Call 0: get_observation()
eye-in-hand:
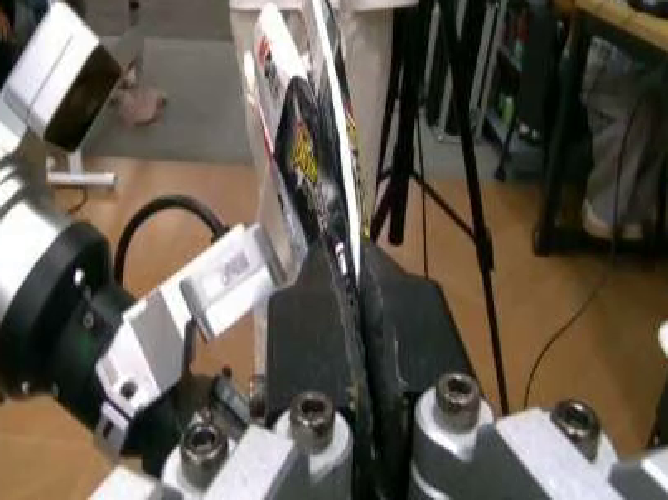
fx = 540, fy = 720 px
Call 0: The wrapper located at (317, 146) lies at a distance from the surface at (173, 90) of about 3.57 m.
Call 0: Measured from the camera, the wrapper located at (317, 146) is 0.14 m away.
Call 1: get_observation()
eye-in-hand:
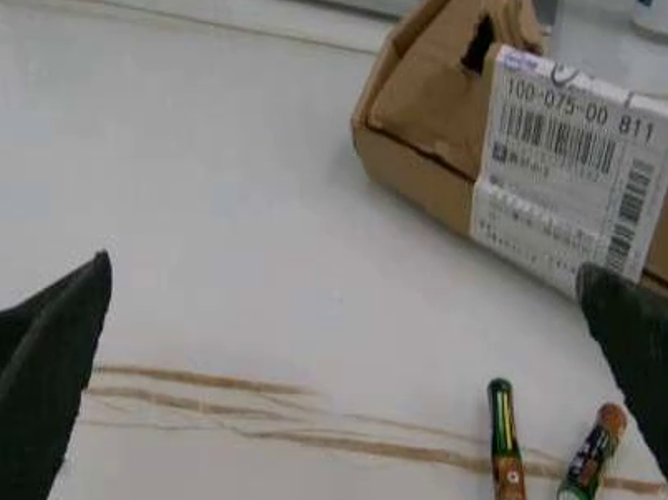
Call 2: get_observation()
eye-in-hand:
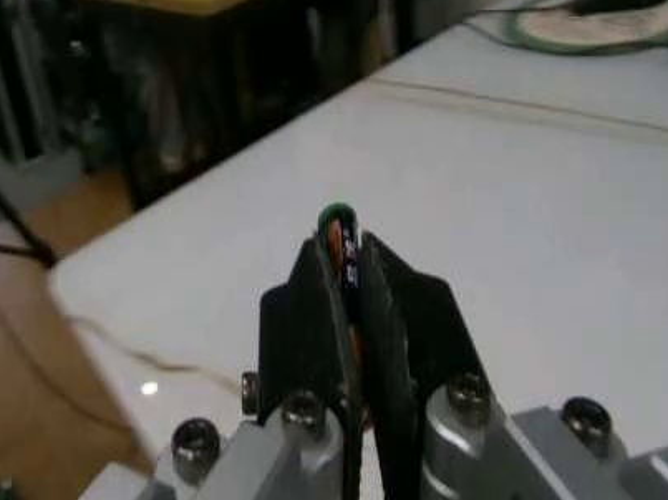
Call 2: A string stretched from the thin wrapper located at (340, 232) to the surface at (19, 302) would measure 2.12 m.
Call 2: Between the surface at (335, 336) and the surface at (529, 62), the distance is 0.60 m.
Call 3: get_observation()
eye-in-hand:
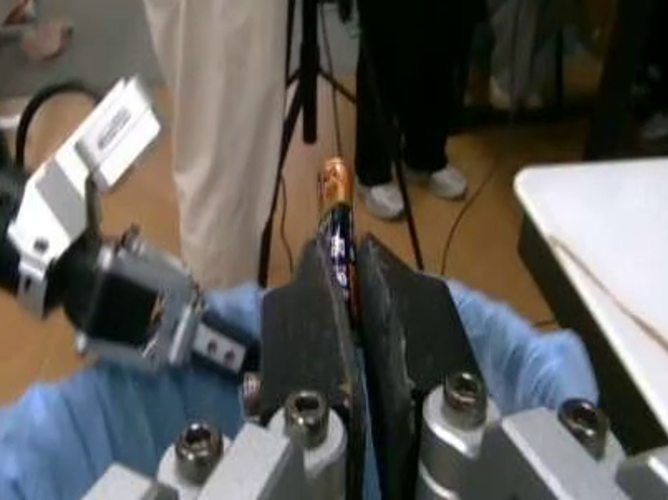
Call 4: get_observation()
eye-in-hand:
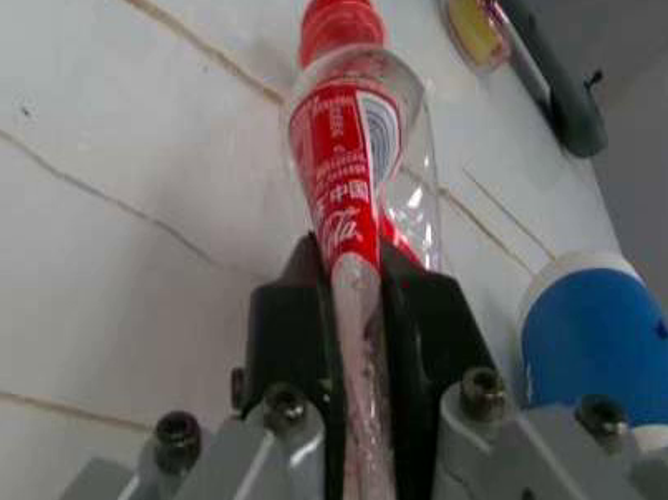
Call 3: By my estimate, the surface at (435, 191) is 1.99 m from the camera.
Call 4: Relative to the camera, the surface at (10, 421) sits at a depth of 0.09 m.
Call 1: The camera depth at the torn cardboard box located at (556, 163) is 0.24 m.
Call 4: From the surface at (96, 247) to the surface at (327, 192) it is 0.06 m.
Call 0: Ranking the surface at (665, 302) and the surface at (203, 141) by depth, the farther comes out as the surface at (203, 141).
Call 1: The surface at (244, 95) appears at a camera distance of 0.39 m.
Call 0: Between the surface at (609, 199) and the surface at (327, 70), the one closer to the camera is the surface at (327, 70).
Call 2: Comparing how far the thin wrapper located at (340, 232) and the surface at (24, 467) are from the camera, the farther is the surface at (24, 467).
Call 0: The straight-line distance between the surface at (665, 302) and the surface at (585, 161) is 0.47 m.
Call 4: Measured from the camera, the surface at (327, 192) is 0.13 m away.
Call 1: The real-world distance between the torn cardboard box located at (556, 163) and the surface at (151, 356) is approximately 0.18 m.
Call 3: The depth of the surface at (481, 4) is 2.14 m.
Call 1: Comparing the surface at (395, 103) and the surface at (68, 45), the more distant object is the surface at (68, 45).
